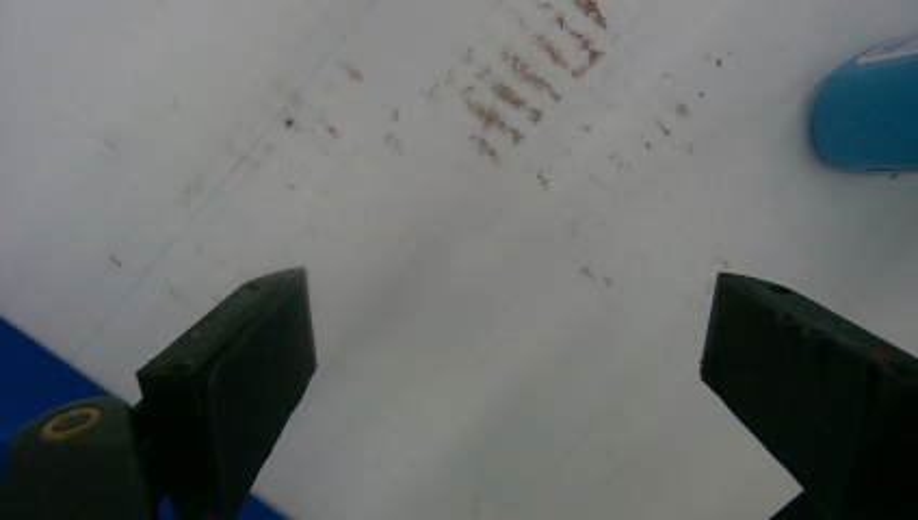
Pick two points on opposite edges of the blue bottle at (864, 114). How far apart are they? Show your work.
Real size ≈ 4.3 cm
Edges: (864, 55), (864, 172)
Size in pixels = 172 - 55 = 117 px
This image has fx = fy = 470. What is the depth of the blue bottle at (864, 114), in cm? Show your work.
Depth = focal length × real size / size in pixels = 470 × 4.3 / 117 = 17.3 cm
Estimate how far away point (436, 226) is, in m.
0.20
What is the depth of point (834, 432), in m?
0.06
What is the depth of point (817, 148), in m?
0.19
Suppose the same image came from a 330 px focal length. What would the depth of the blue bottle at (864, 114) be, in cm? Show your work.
Depth = focal length × real size / size in pixels = 330 × 4.3 / 117 = 12.1 cm
